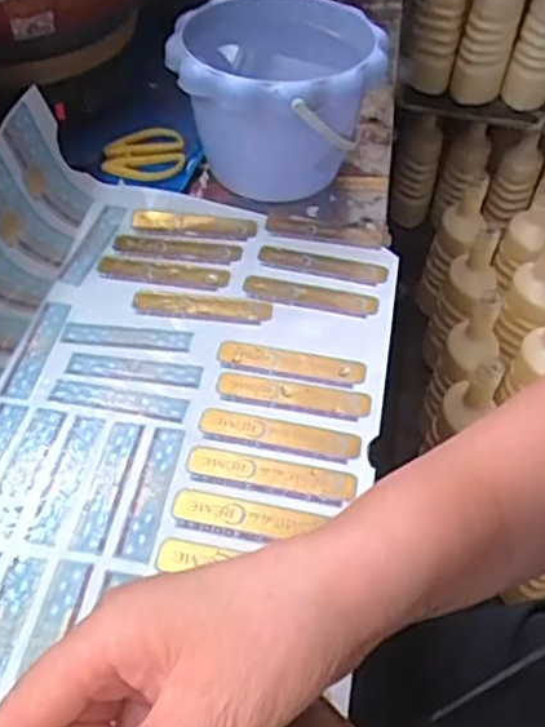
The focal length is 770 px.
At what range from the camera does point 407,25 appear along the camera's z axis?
1.20m

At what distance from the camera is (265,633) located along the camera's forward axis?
240 millimetres

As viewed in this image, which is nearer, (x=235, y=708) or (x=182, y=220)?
(x=235, y=708)

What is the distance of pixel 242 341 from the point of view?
19.46 inches

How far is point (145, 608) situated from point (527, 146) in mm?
1254

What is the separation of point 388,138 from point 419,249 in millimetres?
888

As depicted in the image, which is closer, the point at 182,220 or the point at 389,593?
the point at 389,593

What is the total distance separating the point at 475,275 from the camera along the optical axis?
1071 millimetres

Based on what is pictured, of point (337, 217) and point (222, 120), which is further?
point (337, 217)

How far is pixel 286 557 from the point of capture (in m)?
0.26

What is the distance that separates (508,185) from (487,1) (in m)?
0.41

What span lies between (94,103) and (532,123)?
86.0 cm

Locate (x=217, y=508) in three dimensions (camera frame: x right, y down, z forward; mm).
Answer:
(-29, 77, 413)

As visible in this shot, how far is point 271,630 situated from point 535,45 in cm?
125.9

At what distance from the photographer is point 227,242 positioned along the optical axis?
1.838ft

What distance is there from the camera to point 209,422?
45.0cm

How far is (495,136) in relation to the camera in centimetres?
129.4

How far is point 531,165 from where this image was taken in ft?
4.49

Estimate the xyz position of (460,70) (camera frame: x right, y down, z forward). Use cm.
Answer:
(30.2, -47.2, 122.3)

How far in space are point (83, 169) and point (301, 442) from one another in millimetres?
288

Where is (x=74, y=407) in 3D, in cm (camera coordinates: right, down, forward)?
(-11.7, 2.6, 45.4)

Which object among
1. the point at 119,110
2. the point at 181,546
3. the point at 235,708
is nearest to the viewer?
the point at 235,708

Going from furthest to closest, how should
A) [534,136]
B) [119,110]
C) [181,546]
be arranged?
[534,136]
[119,110]
[181,546]
